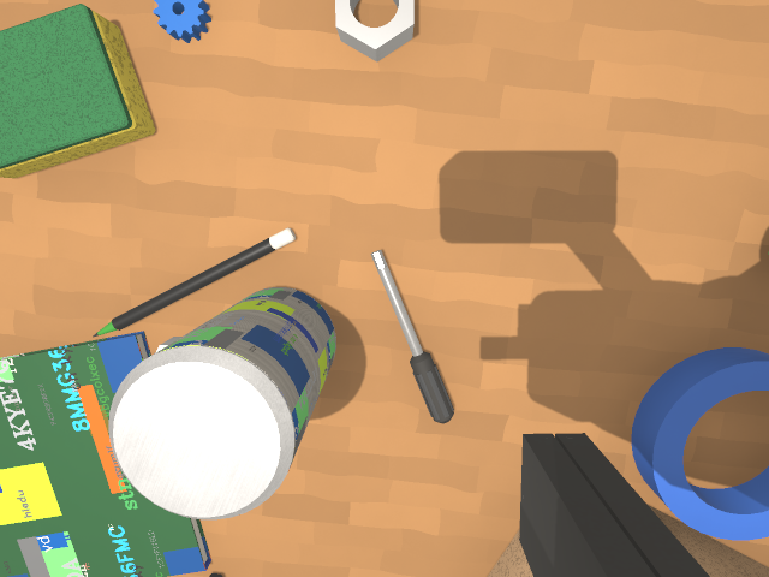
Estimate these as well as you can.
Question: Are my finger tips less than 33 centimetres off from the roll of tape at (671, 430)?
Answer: yes

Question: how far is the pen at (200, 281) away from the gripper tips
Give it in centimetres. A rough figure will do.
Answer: 22

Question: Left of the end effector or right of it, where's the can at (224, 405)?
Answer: left

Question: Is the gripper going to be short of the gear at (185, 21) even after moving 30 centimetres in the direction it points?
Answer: no

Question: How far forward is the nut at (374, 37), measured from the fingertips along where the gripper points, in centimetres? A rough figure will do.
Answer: 16

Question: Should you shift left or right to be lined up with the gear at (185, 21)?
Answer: left

